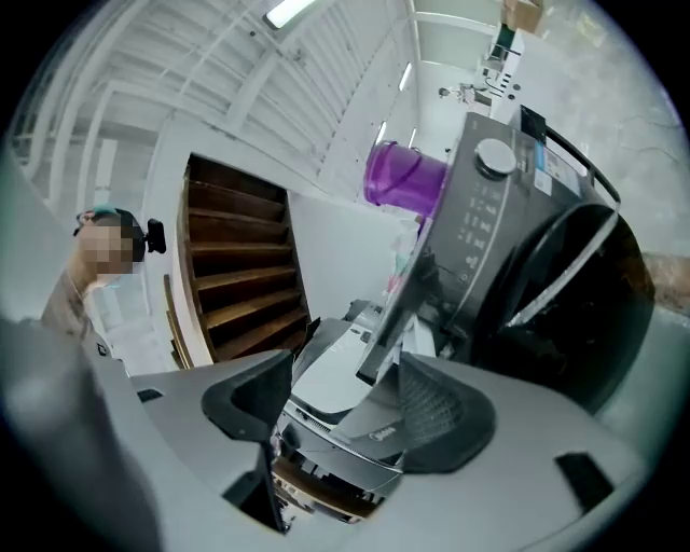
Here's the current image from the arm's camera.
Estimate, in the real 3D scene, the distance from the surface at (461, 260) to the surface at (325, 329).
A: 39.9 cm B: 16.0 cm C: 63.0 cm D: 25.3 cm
C
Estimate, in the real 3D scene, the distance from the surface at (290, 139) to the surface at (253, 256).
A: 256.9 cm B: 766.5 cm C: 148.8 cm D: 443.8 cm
C
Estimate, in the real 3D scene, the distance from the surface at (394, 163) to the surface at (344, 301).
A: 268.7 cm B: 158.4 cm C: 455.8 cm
B
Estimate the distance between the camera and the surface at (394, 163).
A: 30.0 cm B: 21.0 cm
A
